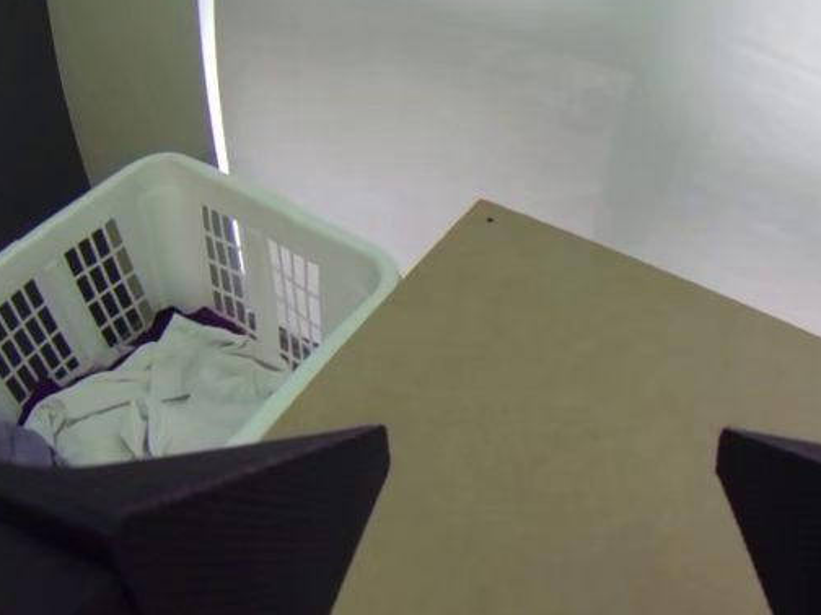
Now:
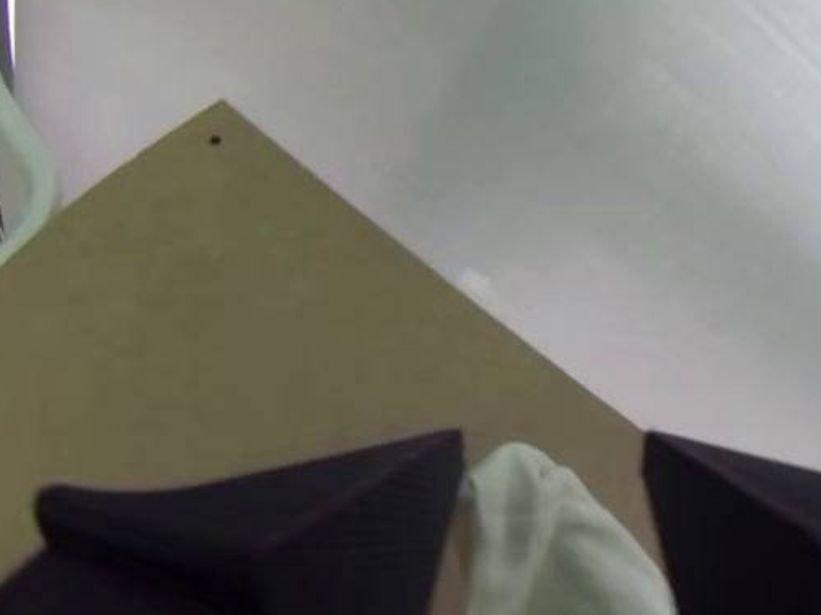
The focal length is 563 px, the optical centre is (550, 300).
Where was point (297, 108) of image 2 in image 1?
[525, 198]
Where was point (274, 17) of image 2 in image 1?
[498, 144]
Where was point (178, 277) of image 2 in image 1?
[504, 289]
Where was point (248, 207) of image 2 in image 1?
[528, 250]
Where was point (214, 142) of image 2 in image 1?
[489, 221]
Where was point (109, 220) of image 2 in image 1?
[447, 269]
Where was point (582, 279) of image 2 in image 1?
[731, 250]
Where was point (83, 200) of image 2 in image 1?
[424, 262]
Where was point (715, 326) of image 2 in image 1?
[818, 252]
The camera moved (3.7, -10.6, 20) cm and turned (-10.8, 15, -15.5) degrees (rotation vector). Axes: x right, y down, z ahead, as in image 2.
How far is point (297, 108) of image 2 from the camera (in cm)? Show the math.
Same point in image 1: (525, 198)
Lens distortion: too large to triangulate
Depth by eye ~ 31.9 cm
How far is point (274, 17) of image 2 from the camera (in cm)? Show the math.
Same point in image 1: (498, 144)
Lens distortion: too large to triangulate
Depth by eye ~ 27.5 cm
